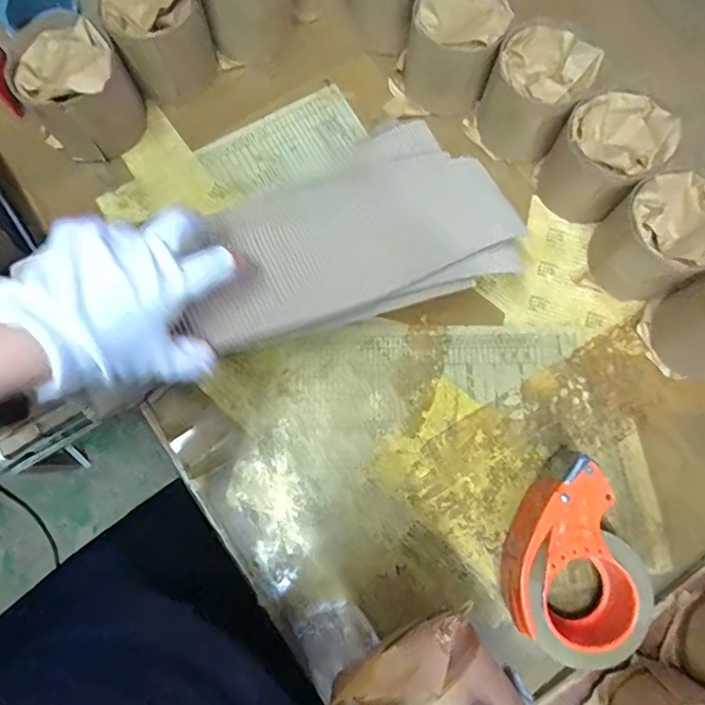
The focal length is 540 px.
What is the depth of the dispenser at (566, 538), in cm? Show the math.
Opposite edges: (543, 466), (624, 661)
True span ≈ 18.5 cm
Apparent span = sqrt((624 - 543)^2 + (661 - 466)^2) = 211 px
Depth = focal length * true span / apparent span = 540 * 18.5 / 211 = 47.3 cm
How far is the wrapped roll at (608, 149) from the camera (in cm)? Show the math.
Opposite edges: (648, 96), (561, 218)
True span ≈ 14.9 cm
Apparent span = sqrt((648 - 561)^2 + (218 - 96)^2) = 150 px
Depth = focal length * true span / apparent span = 540 * 14.9 / 150 = 53.6 cm
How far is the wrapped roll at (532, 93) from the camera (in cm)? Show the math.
Opposite edges: (569, 29), (491, 155)
True span ≈ 15.3 cm
Apparent span = sqrt((569 - 491)^2 + (155 - 29)^2) = 148 px
Depth = focal length * true span / apparent span = 540 * 15.3 / 148 = 55.8 cm
